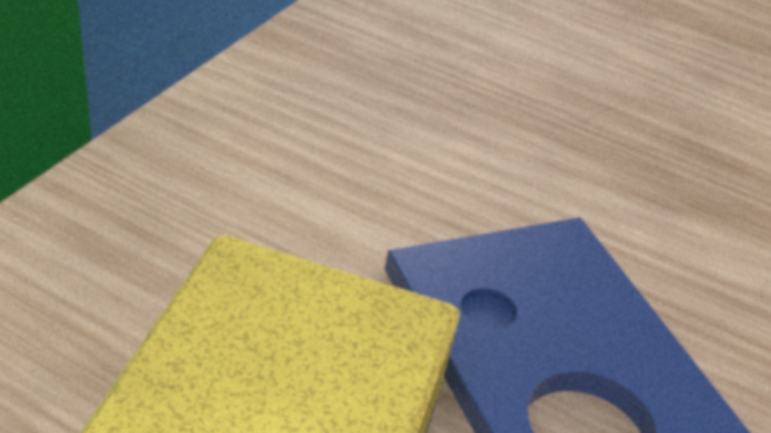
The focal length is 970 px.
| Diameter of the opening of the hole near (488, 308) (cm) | 1.7 |
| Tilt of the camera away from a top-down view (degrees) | 51 |
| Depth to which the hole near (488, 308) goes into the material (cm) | 0.4 |
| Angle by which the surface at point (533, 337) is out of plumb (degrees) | 90 |
